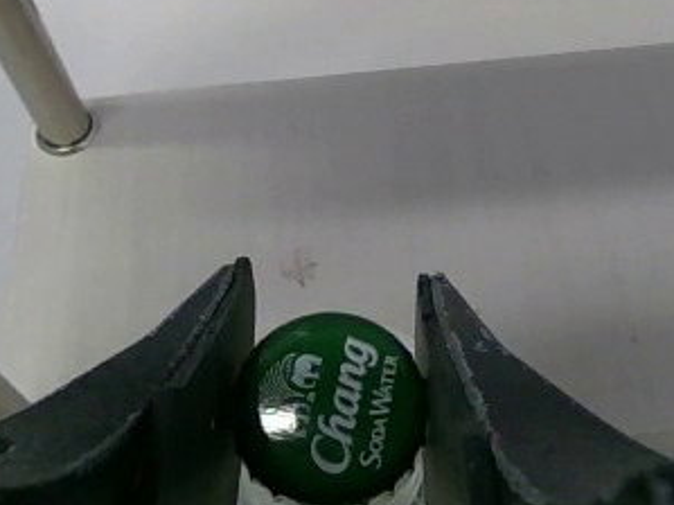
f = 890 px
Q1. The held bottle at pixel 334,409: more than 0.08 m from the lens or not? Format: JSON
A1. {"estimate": true}

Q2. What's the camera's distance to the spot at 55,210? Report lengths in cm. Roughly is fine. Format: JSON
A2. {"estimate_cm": 41}

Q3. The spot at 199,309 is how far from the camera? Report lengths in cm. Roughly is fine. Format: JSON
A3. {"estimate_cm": 12}

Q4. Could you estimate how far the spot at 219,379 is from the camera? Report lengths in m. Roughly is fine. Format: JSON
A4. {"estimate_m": 0.12}

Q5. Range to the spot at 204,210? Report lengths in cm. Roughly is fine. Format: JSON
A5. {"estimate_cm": 41}

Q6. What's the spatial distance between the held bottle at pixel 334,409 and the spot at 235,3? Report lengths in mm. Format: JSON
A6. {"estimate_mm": 474}

